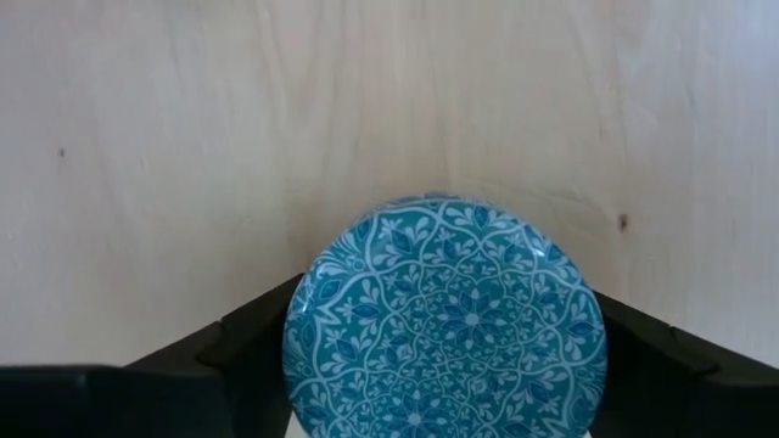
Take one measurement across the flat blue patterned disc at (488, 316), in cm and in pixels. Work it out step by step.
Real size ≈ 5.7 cm
Opposite edges: (286, 316), (601, 316)
Size in the image = 601 - 286 = 315 px
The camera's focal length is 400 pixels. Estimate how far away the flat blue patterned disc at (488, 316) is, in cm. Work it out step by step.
Distance from the camera = focal length * real size / size in the image = 400 * 5.7 / 315 = 7.2 cm
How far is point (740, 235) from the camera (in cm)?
10.7
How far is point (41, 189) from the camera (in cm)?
11.1
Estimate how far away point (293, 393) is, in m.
0.07
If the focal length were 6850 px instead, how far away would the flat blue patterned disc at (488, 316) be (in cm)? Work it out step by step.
Distance from the camera = focal length * real size / size in the image = 6850 * 5.7 / 315 = 124.0 cm
